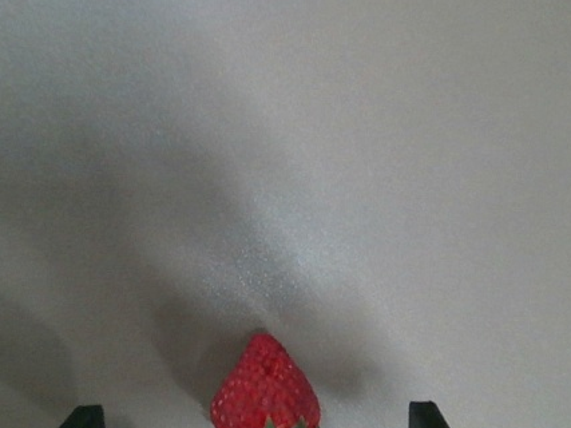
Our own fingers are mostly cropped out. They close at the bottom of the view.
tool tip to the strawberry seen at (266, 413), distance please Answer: 1.2 inches away.
